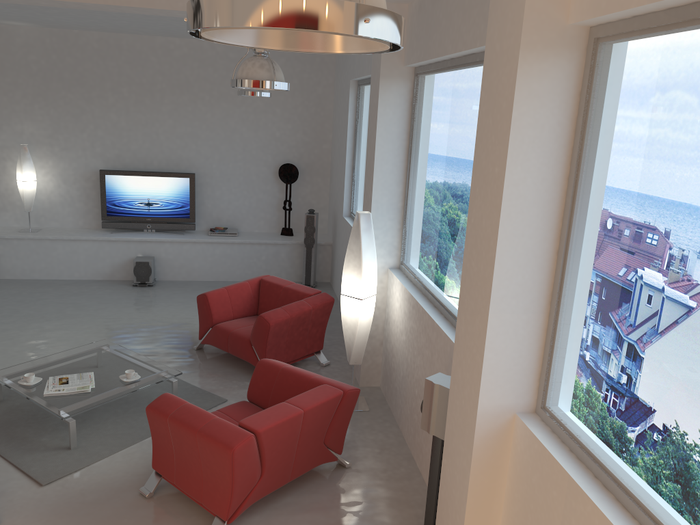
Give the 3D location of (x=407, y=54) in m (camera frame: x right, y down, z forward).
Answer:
(0.49, -1.75, 5.10)

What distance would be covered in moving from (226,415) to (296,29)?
3.91 metres

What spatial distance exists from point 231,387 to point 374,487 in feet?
6.44

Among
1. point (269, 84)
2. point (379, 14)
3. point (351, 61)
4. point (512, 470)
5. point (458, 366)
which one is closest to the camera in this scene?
point (379, 14)

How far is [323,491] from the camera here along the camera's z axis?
4.26m

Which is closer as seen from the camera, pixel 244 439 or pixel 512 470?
pixel 512 470

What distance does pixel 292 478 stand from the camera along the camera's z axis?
409 centimetres

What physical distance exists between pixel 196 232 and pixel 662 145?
318 inches

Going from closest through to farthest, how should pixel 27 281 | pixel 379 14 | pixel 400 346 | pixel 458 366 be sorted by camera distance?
pixel 379 14, pixel 458 366, pixel 400 346, pixel 27 281

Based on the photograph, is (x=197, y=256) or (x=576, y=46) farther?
(x=197, y=256)

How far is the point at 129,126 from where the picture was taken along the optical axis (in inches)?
355

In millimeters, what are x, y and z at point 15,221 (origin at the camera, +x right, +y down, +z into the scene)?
(-5009, -619, 9074)

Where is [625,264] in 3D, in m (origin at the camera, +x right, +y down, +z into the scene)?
(1.07, 0.01, 2.35)

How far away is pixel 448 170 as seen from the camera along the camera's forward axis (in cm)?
441

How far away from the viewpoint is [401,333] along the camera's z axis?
516 centimetres

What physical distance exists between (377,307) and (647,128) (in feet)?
12.2

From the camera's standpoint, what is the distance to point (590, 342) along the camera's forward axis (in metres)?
2.58

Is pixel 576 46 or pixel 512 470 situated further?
pixel 512 470

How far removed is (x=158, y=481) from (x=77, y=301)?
4511 millimetres

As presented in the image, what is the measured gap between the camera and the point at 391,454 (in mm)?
4772

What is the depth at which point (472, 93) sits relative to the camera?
3967 mm

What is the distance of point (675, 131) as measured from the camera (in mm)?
2092

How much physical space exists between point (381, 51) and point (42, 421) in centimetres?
486
